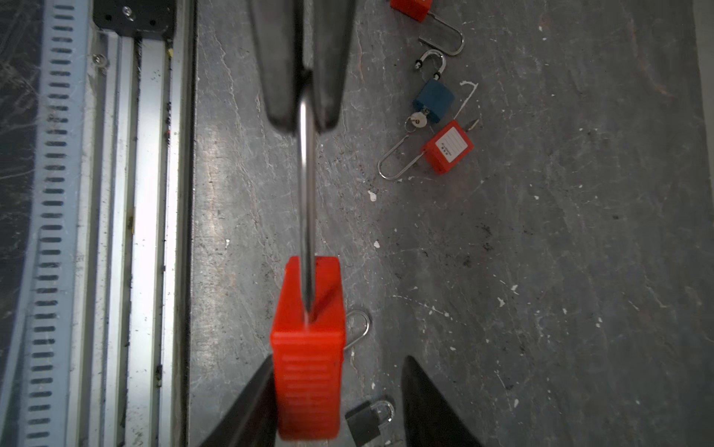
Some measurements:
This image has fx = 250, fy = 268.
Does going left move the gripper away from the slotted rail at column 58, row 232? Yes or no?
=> no
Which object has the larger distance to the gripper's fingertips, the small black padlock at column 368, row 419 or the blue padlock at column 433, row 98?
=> the blue padlock
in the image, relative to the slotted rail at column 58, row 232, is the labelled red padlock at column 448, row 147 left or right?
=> right
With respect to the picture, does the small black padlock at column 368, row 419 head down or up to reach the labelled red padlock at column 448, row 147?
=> up
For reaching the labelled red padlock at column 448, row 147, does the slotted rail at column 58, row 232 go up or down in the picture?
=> up
